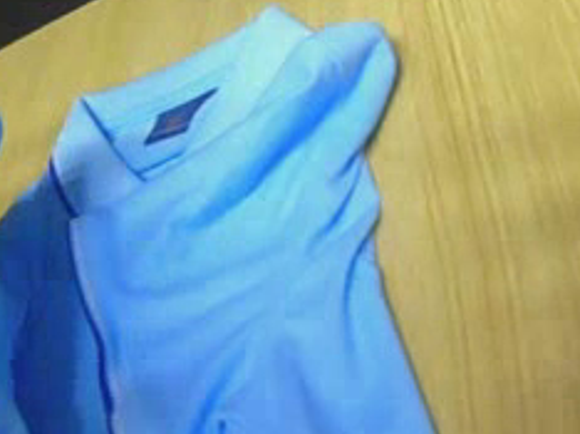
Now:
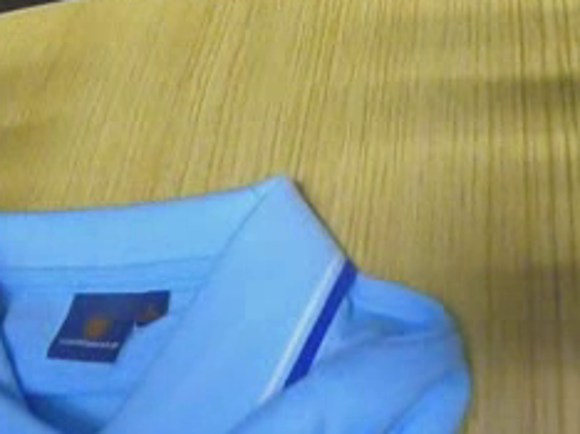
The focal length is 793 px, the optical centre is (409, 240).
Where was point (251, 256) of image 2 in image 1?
[259, 51]
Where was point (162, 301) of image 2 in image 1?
[210, 99]
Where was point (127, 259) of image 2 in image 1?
[187, 83]
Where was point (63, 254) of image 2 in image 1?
[143, 101]
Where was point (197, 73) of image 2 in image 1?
out of view
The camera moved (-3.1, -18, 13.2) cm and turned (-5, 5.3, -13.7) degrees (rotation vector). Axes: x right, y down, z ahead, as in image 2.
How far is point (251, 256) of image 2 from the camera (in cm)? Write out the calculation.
Same point in image 1: (259, 51)
Lens distortion: too large to triangulate
Depth by eye ~ 26.7 cm
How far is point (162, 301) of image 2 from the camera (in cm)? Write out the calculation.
Same point in image 1: (210, 99)
Lens distortion: too large to triangulate
Depth by eye ~ 27.3 cm
